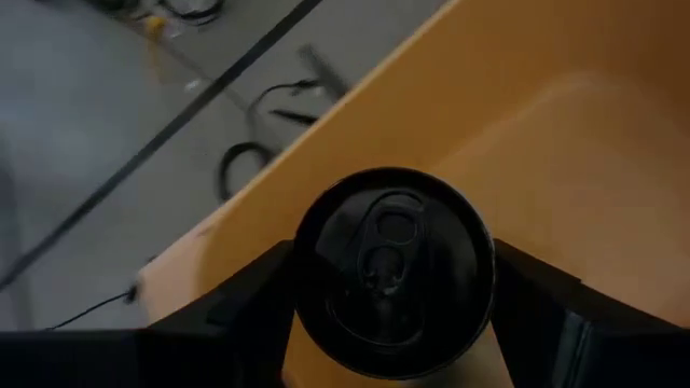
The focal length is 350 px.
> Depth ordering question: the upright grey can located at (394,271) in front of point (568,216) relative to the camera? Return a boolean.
true
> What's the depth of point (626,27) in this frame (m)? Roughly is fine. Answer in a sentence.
From where the picture was taken, point (626,27) is about 0.18 m away.
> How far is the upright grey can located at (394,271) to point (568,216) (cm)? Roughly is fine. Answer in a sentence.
Measured point to point, the upright grey can located at (394,271) and point (568,216) are 17 cm apart.
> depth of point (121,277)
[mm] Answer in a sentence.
From the viewpoint of this photo, point (121,277) is 1461 mm away.
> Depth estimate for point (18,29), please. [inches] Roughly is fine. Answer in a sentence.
Point (18,29) sits 84 in from the camera.
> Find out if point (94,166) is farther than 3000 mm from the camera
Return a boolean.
false
